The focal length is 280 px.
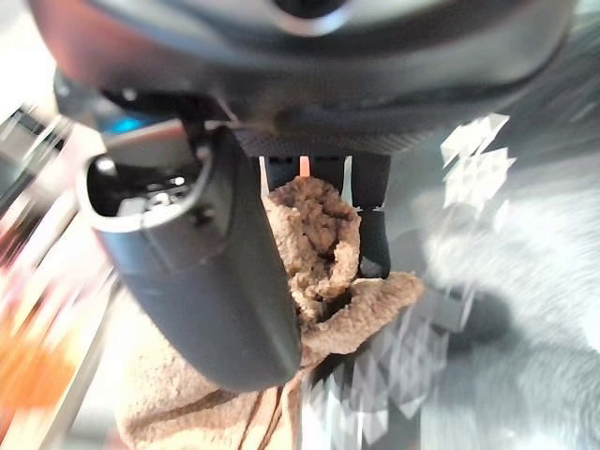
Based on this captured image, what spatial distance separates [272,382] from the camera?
0.080m

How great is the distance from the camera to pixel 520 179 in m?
0.148

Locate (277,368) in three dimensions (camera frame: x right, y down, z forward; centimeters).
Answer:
(-0.6, 3.7, 7.7)

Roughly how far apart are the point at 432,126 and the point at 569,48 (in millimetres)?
177

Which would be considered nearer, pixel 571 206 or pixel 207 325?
pixel 207 325

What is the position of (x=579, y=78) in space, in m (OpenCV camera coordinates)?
(0.146, -0.081, 0.142)

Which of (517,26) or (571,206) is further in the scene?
(571,206)

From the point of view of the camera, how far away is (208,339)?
0.063 m

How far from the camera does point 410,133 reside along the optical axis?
6.0 centimetres

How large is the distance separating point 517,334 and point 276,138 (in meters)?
0.132

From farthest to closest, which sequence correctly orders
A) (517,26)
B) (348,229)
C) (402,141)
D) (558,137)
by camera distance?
(558,137) > (348,229) > (402,141) > (517,26)

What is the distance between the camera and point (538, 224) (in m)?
0.133

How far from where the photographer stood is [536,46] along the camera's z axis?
0.044m

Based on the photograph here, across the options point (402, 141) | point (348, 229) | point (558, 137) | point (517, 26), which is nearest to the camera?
point (517, 26)

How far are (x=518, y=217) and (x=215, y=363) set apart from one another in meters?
0.155

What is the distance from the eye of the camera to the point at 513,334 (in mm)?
123

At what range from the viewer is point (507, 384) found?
0.384 ft

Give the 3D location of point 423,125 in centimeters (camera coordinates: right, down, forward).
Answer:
(2.5, -2.2, 5.6)

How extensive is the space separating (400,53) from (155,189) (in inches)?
1.84

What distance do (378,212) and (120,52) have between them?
0.348 ft

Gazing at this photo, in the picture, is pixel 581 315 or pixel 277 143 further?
pixel 581 315

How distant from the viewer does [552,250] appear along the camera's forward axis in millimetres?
124
